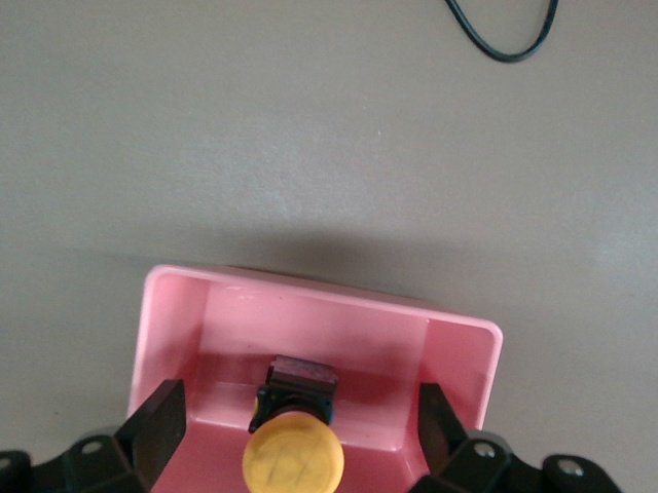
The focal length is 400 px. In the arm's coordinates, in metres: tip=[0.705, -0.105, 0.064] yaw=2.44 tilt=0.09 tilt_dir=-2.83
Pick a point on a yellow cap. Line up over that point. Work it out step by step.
Yellow cap: pixel (293, 454)
Spot straight below the gripper: (306, 348)
Gap right in the image ≈ -0.004 m
Gap up in the image ≈ -0.017 m
Image right, in the arm's axes = (cos(yaw), sin(yaw)) = (cos(2.44), sin(2.44)) = (-0.764, 0.645)
Image up, in the arm's axes = (-sin(yaw), cos(yaw)) = (-0.645, -0.764)
Move = gap right · image right + gap up · image up = -0.004 · (-0.764, 0.645) + (-0.017) · (-0.645, -0.764) = (0.014, 0.010) m
New position = tip + move = (0.705, -0.105) + (0.014, 0.010) = (0.719, -0.095) m
Distance to move = √(0.014² + 0.010²) = 0.017 m
Lined up before moving (within 0.02 m)? 0.017 < 0.02, so yes
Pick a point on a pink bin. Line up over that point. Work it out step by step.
Pink bin: pixel (213, 328)
Spot straight below the gripper: (306, 348)
Gap right in the image ≈ -0.051 m
Gap up in the image ≈ 0.013 m
Image right, in the arm's axes = (cos(yaw), sin(yaw)) = (cos(2.44), sin(2.44)) = (-0.764, 0.645)
Image up, in the arm's axes = (-sin(yaw), cos(yaw)) = (-0.645, -0.764)
Move = gap right · image right + gap up · image up = -0.051 · (-0.764, 0.645) + 0.013 · (-0.645, -0.764) = (0.031, -0.043) m
New position = tip + move = (0.705, -0.105) + (0.031, -0.043) = (0.736, -0.148) m
Distance to move = √(0.031² + (-0.043)²) = 0.053 m
Lined up before moving (within 0.02 m)? 0.053 ≥ 0.02, so no
